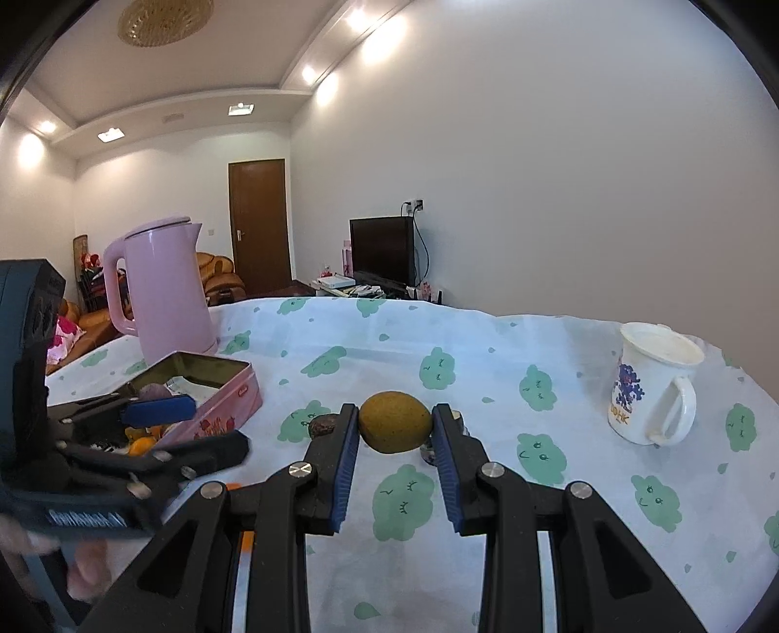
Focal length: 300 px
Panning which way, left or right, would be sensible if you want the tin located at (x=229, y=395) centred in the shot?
left

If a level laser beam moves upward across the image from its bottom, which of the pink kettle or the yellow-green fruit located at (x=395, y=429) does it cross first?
the yellow-green fruit

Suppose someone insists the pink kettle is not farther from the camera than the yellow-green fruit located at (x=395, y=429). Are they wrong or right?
wrong

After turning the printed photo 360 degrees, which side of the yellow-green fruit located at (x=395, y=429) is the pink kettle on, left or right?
left

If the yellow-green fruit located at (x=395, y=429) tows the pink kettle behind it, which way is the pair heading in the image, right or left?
right

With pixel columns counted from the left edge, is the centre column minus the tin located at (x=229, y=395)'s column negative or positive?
positive

